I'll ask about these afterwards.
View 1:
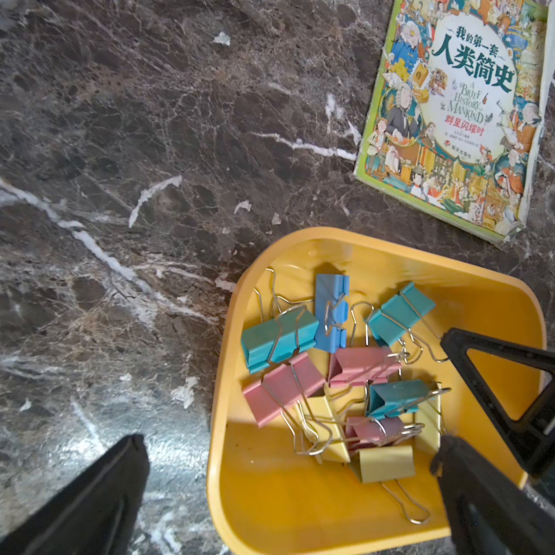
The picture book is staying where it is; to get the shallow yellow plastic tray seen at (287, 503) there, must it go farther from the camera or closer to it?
farther
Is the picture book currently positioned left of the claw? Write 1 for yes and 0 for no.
0
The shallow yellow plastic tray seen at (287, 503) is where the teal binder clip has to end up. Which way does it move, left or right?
left
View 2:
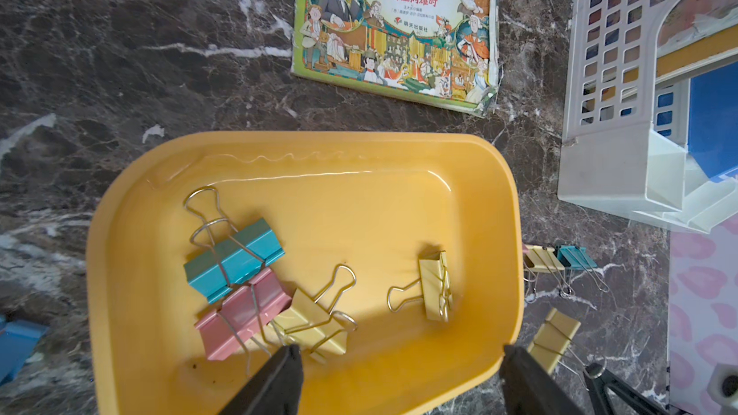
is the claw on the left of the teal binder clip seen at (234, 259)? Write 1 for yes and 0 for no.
0
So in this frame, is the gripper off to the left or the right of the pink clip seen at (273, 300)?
right
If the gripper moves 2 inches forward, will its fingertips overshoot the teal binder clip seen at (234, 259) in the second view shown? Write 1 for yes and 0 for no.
0
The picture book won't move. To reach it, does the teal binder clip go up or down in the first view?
up
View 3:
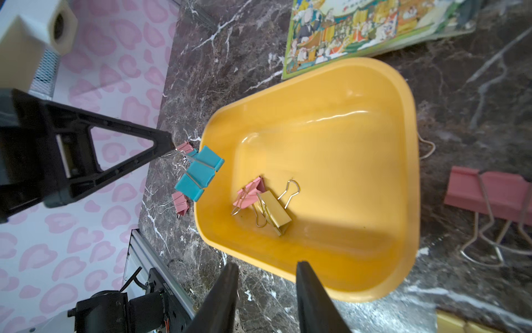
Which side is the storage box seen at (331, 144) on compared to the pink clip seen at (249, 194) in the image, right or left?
right
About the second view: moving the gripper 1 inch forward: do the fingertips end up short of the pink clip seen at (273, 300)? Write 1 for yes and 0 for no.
1
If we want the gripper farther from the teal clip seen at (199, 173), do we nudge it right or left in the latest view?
right
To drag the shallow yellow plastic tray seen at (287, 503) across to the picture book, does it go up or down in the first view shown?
up
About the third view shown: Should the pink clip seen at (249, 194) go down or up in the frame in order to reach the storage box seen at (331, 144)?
up
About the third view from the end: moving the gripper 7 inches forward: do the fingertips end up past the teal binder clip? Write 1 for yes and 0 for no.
1
